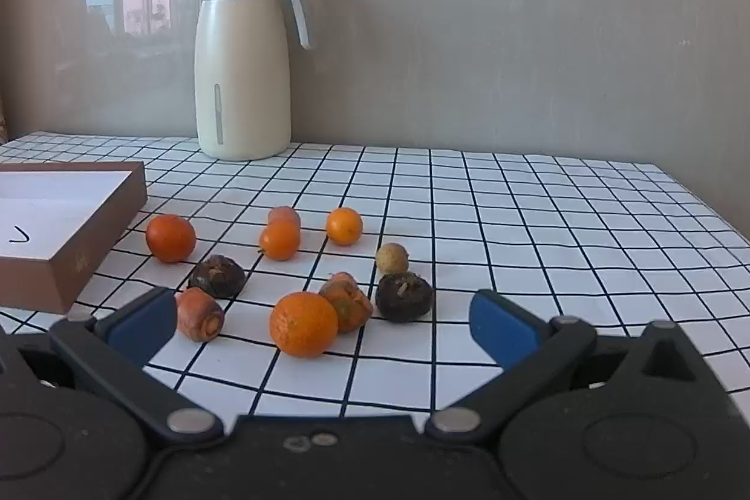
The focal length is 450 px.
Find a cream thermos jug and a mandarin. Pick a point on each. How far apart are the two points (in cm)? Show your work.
Cream thermos jug: at (243, 95), depth ≈ 57.3 cm
Mandarin: at (170, 238), depth ≈ 34.9 cm
Gap in the image plane ≈ 16.2 cm
Depth gap = 57.3 − 34.9 = 22.4 cm
Straight-line distance = √(gap in the image plane² + depth gap²) = √(16.2² + 22.4²) = 27.6 cm
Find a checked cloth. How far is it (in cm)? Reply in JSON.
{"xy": [548, 210], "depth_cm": 45.4}
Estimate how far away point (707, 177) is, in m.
0.579
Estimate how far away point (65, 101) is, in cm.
77.1
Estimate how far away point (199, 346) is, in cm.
26.8
